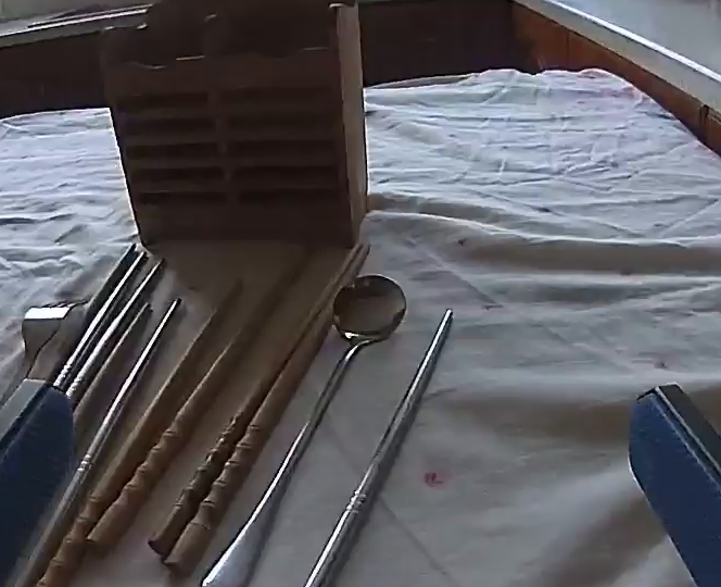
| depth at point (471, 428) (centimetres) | 25.5 |
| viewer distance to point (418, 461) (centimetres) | 23.9 |
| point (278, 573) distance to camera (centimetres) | 19.0 |
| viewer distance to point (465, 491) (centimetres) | 22.2 |
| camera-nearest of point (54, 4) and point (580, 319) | point (580, 319) |
